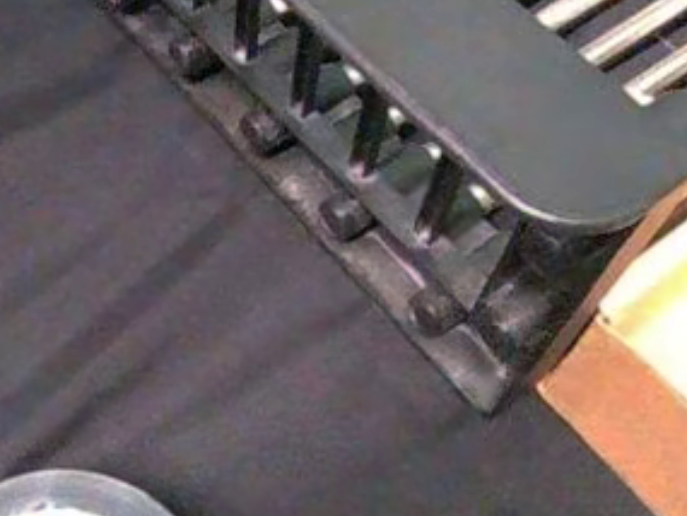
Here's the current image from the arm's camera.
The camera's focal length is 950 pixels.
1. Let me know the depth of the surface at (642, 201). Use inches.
5.7 in.
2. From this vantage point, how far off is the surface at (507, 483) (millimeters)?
212 mm.
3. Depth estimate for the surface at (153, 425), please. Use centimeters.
20.9 cm.
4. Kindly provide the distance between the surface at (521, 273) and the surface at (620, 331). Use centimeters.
2.3 cm.
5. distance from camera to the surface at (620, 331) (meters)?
0.195 m.
